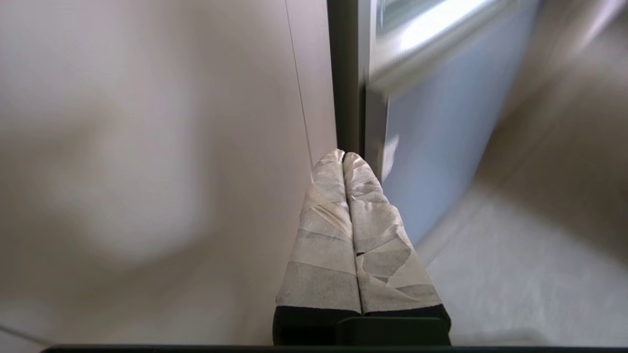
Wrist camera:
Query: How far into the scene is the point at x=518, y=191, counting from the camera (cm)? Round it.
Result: 127 cm
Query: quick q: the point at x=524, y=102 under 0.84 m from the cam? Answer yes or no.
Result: No
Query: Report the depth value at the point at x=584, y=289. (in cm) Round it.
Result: 104 cm
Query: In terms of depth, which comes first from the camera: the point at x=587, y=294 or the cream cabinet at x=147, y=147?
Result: The cream cabinet at x=147, y=147
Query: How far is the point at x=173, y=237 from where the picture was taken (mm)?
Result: 448 mm
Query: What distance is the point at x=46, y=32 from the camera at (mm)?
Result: 246 mm
